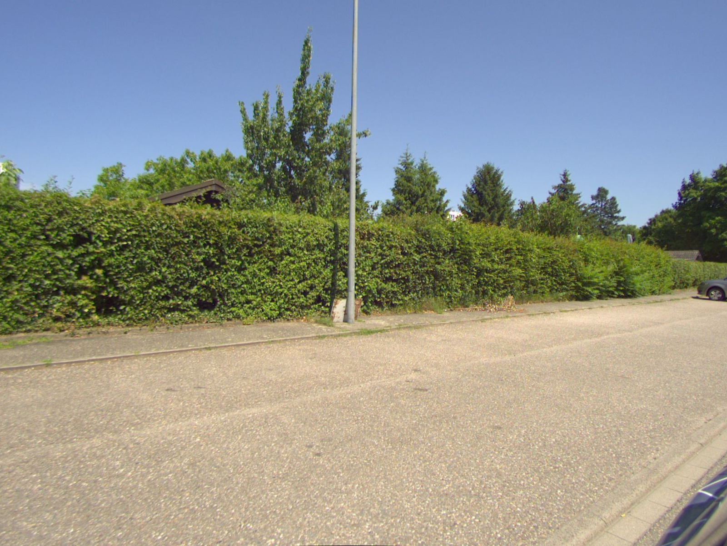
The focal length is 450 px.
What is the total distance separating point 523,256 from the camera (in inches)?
589

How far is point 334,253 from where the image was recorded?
9996 mm

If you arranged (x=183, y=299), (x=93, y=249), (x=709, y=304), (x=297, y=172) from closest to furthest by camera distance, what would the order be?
(x=93, y=249), (x=183, y=299), (x=297, y=172), (x=709, y=304)

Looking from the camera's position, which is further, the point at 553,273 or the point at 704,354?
the point at 553,273

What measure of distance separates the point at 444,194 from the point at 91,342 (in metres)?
35.1

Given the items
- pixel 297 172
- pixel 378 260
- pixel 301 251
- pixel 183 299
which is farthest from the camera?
pixel 297 172

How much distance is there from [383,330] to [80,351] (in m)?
5.08

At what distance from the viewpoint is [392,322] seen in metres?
9.59

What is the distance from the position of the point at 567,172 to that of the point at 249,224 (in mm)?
52273

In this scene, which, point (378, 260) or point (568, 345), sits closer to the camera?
point (568, 345)

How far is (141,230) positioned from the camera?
752 centimetres

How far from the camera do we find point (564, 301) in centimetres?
1626

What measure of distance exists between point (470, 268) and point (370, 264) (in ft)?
13.4

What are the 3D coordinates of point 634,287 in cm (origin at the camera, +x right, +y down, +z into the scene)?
(1227, 63, 2079)

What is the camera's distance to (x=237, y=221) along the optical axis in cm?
873

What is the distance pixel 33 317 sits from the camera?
670 centimetres

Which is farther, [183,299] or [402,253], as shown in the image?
[402,253]

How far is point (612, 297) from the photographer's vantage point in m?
19.3

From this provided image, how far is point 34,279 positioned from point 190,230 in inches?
96.1

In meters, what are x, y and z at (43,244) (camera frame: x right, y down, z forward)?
(-4.81, -0.41, 6.64)

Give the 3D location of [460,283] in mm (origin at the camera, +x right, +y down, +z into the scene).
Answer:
(2790, 277, 13068)

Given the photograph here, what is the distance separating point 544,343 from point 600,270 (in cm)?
1149

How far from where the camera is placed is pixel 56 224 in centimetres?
669
